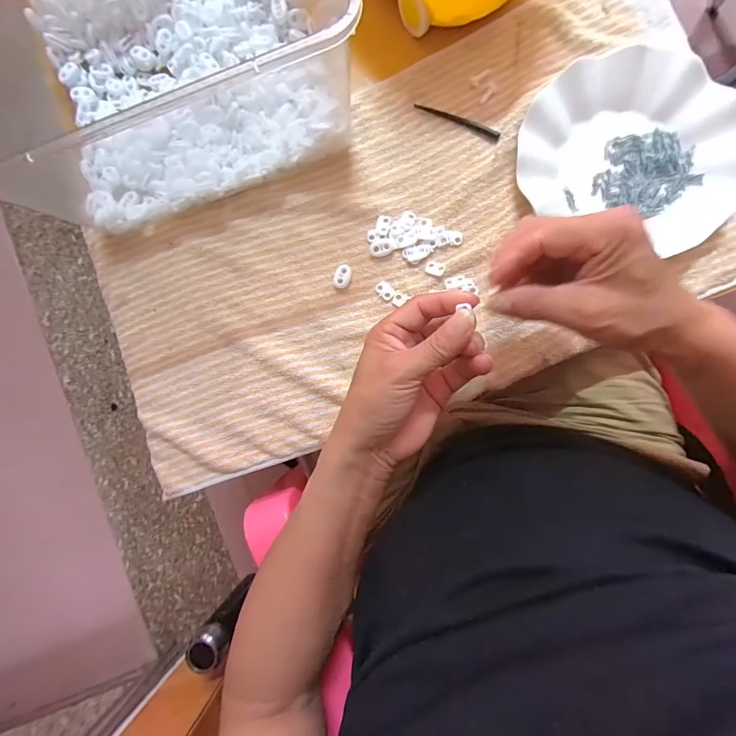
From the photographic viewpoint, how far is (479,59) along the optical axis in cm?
36.4

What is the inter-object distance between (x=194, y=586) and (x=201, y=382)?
0.725 m

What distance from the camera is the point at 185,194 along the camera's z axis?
1.171 feet

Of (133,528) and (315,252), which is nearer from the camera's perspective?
(315,252)

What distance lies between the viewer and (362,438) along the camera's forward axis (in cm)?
26.6

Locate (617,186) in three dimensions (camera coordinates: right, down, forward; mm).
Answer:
(223, -162, 339)

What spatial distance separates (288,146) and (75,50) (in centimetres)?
26.3

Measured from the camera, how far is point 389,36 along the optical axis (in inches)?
15.60

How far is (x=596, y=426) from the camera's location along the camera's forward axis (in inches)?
15.46

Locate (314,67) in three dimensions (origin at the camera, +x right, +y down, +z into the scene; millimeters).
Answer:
(-50, -282, 356)

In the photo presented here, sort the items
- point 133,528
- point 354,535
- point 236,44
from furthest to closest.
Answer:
point 133,528 > point 236,44 > point 354,535

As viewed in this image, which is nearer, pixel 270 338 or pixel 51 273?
pixel 270 338

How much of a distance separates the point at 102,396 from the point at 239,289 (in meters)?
0.777

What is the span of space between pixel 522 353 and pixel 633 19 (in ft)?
1.077

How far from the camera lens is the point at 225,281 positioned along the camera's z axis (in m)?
0.376

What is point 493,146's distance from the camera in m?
0.353

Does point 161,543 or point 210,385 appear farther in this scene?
point 161,543

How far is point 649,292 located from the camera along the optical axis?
8.72 inches

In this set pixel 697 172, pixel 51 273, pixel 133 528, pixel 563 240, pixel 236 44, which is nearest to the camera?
pixel 563 240

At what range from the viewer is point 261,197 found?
37.3cm

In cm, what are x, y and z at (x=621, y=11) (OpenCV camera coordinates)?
(23.7, -33.3, 35.4)

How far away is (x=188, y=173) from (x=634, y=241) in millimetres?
369

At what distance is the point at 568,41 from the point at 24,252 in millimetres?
1303
